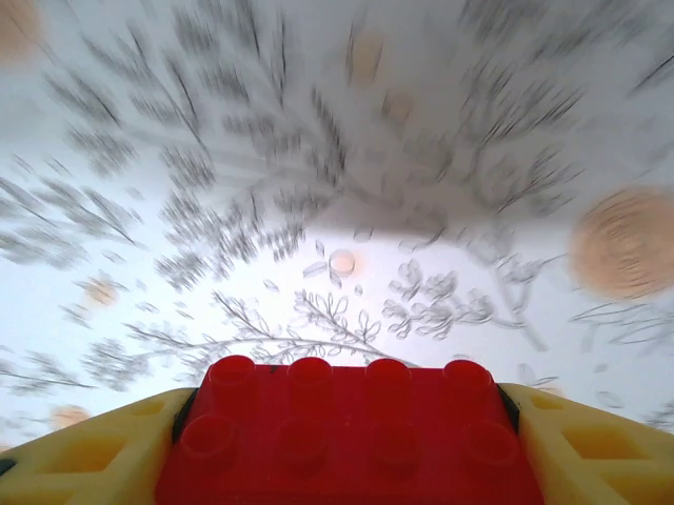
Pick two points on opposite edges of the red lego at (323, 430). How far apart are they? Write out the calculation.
Real size: about 5.8 cm
Endpoints: (184, 430), (512, 430)
Apparent size = 512 - 184 = 328 px
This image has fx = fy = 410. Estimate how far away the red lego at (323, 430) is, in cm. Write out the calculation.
Distance = focal length * real size / apparent size = 410 * 5.8 / 328 = 7.2 cm
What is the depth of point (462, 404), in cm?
8.1
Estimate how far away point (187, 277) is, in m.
0.154
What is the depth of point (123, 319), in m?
0.163
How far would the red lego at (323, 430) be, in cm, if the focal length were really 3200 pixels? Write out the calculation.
Distance = focal length * real size / apparent size = 3200 * 5.8 / 328 = 56.6 cm
